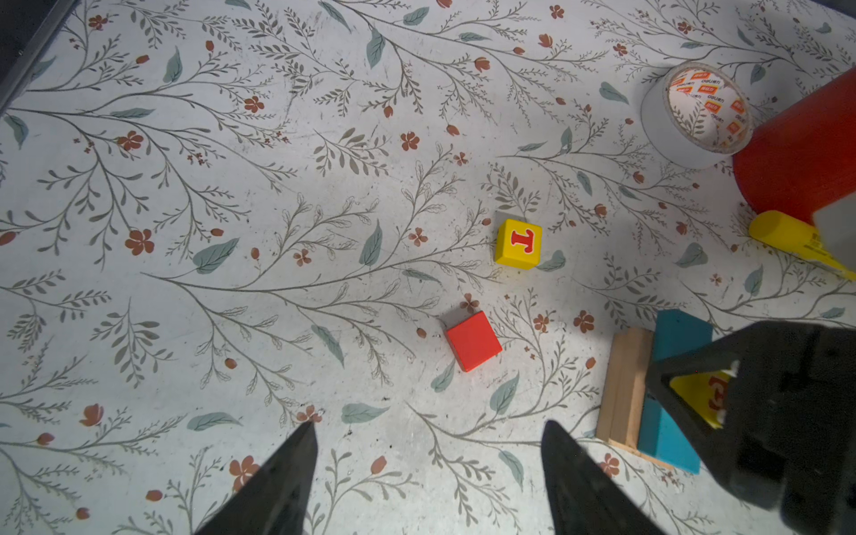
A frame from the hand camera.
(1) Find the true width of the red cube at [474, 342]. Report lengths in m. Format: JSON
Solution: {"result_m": 0.031}
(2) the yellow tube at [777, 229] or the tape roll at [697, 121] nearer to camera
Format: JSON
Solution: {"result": "yellow tube"}
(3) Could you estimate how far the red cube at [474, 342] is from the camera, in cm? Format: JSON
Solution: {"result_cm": 21.0}
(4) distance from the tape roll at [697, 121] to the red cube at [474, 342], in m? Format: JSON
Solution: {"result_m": 0.314}
